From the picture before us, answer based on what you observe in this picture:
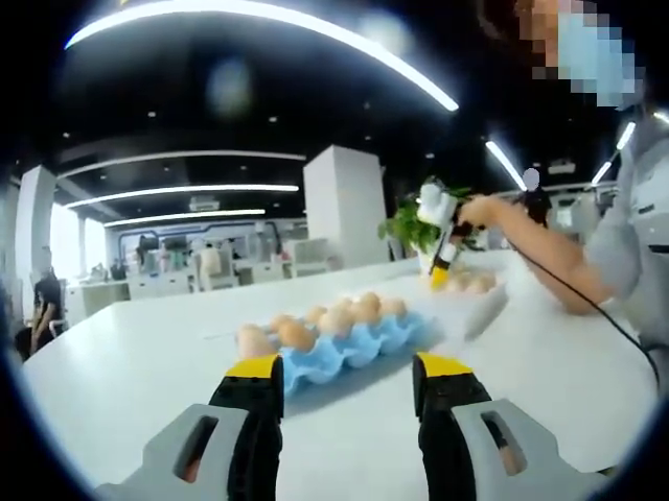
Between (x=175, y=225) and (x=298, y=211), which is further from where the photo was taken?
(x=298, y=211)

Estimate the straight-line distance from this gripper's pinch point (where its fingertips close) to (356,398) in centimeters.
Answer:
9.5

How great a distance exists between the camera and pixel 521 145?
3.31 metres

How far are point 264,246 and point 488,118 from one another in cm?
437.4

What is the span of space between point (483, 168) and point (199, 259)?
5.56m

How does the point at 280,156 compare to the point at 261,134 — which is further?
the point at 280,156

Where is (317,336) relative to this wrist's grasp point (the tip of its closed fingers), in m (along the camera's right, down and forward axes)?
(-0.028, 0.045, 0.123)

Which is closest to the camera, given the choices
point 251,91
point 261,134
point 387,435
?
point 387,435

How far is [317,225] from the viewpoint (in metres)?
3.84

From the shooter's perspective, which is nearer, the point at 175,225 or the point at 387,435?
the point at 387,435

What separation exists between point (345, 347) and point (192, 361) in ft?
0.72

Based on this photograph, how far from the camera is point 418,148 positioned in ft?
13.01

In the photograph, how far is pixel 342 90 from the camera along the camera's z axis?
2353mm

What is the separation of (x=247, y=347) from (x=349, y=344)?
113 mm

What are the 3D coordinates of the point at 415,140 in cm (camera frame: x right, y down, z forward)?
(135.0, -216.0, 366.3)

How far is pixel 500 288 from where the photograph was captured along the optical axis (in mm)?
353

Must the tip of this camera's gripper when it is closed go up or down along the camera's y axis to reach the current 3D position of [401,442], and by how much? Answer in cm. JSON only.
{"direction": "down", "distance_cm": 8.1}

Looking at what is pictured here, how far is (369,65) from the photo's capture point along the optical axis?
6.298 ft

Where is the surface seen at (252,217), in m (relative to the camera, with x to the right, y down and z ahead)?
(-2.058, -0.841, 4.693)

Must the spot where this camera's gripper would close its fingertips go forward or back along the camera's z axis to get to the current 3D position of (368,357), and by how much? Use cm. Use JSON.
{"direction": "forward", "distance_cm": 8.6}

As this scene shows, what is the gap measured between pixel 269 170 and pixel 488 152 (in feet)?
15.43

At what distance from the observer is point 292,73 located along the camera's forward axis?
193.2cm

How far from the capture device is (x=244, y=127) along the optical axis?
271.4cm

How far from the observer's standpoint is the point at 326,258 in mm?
2893

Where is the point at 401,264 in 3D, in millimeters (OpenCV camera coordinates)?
(341, 57, 1282)

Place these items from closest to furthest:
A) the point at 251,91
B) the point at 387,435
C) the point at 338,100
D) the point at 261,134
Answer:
the point at 387,435 < the point at 251,91 < the point at 338,100 < the point at 261,134

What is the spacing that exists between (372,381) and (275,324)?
137mm
